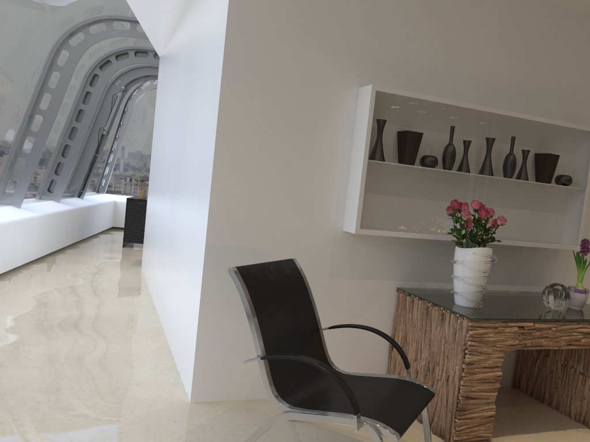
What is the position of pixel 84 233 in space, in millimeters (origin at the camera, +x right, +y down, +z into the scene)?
(-3670, 226, 8904)

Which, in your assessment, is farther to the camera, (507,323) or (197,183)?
(197,183)

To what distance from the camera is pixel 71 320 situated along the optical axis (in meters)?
4.43

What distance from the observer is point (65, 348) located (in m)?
3.77

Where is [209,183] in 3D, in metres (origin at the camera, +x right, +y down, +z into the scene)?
(-0.51, -0.23, 3.05)

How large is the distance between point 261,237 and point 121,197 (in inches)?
353

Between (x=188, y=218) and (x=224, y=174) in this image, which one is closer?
(x=224, y=174)

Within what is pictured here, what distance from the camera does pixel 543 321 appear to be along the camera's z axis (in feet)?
9.99

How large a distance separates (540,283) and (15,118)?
234 inches

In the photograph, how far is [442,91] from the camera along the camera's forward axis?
3491 mm

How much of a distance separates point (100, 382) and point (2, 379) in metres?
0.58

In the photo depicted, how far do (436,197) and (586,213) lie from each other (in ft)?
5.14

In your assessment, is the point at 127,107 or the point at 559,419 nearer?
the point at 559,419

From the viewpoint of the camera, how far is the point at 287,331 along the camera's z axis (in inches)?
101

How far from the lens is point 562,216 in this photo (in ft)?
12.4

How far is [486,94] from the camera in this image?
3.62m

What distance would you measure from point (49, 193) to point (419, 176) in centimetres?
662

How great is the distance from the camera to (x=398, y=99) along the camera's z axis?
3.19 m

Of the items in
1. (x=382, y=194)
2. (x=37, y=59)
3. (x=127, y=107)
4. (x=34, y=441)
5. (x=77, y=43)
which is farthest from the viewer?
(x=127, y=107)

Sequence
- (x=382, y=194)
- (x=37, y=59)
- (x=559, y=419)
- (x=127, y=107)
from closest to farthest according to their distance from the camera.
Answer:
(x=382, y=194), (x=559, y=419), (x=37, y=59), (x=127, y=107)

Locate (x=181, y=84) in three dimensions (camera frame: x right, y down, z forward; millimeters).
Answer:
(-1024, -1232, 4600)

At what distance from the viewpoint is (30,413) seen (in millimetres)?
2757

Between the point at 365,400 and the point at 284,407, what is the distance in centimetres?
37
